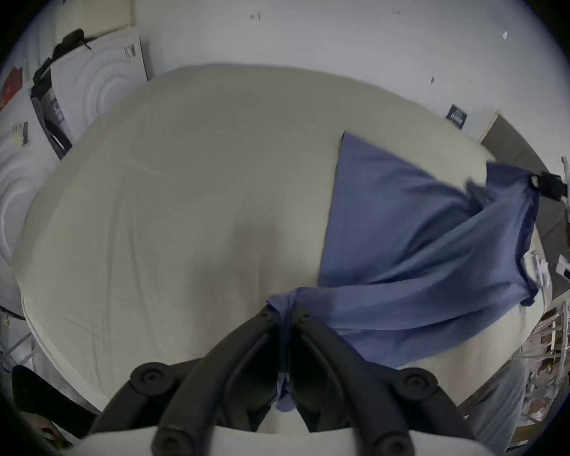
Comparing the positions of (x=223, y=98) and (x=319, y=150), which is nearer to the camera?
(x=319, y=150)

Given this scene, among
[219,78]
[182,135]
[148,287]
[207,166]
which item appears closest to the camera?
[148,287]

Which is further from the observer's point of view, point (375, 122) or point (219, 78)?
point (219, 78)

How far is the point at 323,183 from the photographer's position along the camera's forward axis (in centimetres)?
22.8

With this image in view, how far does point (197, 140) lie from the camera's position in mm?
255

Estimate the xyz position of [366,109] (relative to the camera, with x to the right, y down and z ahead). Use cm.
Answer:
(22.4, -33.0, 40.9)

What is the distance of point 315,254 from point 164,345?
6.82 inches

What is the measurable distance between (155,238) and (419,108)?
115.1 centimetres

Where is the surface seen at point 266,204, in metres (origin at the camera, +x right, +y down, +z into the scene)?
(-0.020, -0.026, 0.204)

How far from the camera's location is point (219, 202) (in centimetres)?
20.0

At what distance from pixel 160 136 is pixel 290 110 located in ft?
0.86

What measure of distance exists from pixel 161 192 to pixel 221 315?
169 mm

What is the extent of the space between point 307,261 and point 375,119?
421 millimetres

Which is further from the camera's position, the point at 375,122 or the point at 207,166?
the point at 375,122

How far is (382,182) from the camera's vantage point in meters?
0.24

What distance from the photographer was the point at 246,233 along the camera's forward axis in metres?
0.18

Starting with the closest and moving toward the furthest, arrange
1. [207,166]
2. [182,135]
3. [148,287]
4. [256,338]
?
[256,338], [148,287], [207,166], [182,135]

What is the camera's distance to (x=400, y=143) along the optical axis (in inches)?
12.81

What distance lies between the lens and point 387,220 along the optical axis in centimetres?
20.3

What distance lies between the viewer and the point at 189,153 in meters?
0.24

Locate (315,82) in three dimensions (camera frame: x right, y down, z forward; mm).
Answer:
(104, -509, 505)

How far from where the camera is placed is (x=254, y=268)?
169 millimetres

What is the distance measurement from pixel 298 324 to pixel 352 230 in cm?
13.7
